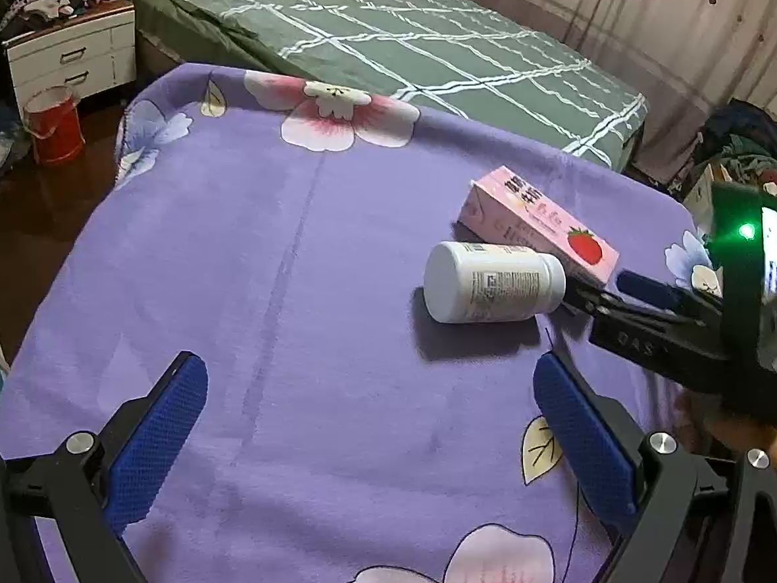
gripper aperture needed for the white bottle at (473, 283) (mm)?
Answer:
Approximately 43 millimeters.
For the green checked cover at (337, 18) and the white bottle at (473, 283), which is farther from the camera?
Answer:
The green checked cover is the farther one.
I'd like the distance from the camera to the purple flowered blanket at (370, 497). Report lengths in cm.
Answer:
About 16.0 centimeters.
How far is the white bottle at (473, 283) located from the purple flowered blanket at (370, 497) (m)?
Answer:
Roughly 0.121 meters in a straight line.
